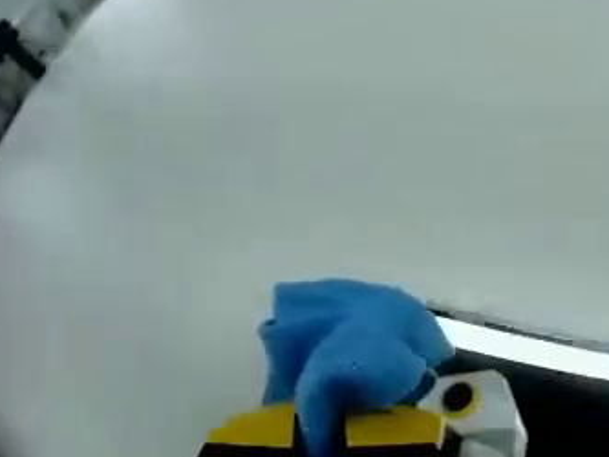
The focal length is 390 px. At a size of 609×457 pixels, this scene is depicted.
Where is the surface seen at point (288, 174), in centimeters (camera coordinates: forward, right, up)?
(18.8, -0.8, 2.6)

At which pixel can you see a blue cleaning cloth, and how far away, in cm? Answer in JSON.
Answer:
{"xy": [346, 350], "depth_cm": 9.4}

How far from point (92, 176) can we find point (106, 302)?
0.115 meters

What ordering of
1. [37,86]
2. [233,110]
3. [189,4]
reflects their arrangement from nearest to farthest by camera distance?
[233,110], [189,4], [37,86]

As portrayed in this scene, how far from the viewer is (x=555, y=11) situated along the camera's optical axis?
6.69 inches

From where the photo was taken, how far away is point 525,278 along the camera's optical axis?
12.5 centimetres

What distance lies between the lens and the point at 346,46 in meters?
0.215

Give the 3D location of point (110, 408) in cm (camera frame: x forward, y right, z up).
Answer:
(16.9, -10.2, -9.5)

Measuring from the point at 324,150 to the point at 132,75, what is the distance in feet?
0.769

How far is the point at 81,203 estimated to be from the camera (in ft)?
0.835

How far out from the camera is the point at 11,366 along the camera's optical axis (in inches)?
8.58

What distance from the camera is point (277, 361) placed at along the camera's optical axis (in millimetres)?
116

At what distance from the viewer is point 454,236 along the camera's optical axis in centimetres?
14.4

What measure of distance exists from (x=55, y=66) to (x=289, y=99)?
0.490 meters

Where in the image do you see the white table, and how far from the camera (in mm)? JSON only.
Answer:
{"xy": [428, 95], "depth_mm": 177}

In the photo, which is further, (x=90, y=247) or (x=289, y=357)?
(x=90, y=247)

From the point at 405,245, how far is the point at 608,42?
172 millimetres

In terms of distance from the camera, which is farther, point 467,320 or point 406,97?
point 406,97

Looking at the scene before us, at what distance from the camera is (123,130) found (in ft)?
0.894
